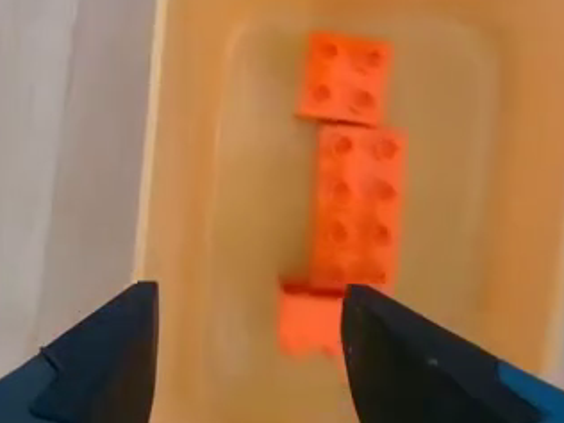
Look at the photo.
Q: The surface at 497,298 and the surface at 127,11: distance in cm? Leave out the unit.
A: 19.1
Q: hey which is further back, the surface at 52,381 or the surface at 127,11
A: surface at 127,11
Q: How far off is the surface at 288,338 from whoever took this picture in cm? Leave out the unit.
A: 22.2
